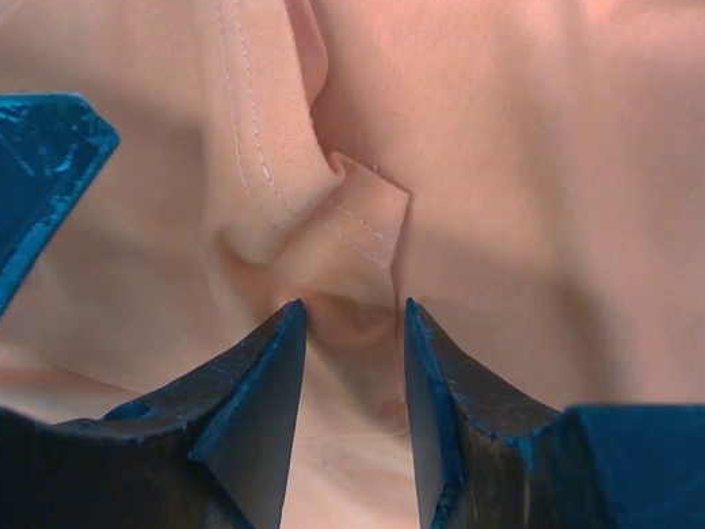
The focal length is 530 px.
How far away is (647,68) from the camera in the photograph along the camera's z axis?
118 millimetres

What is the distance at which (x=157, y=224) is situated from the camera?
168 millimetres

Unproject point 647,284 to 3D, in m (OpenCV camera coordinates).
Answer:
(0.075, 0.005, 0.133)

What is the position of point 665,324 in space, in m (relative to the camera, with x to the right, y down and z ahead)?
(0.081, 0.016, 0.135)

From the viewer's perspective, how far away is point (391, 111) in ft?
0.450

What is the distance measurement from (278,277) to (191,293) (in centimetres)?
3.3

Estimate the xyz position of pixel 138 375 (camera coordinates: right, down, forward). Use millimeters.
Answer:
(-75, 39, 190)

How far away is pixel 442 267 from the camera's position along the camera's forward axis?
0.147 meters

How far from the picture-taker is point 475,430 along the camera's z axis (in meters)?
0.064

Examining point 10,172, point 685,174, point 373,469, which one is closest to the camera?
point 10,172

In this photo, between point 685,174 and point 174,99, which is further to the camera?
point 174,99

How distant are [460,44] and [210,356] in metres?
0.123

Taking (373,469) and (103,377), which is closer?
(373,469)

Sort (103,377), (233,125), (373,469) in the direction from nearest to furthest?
(233,125) < (373,469) < (103,377)

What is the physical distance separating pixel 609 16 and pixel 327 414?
0.135 m

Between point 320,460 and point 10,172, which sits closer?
point 10,172

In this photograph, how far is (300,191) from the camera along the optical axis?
0.467 feet

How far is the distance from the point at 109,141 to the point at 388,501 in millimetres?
139

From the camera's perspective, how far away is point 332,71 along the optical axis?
0.453ft

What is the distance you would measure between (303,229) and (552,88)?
75mm

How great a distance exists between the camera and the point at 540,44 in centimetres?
12.2

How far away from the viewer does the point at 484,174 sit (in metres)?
0.136

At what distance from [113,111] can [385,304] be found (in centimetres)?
10.0
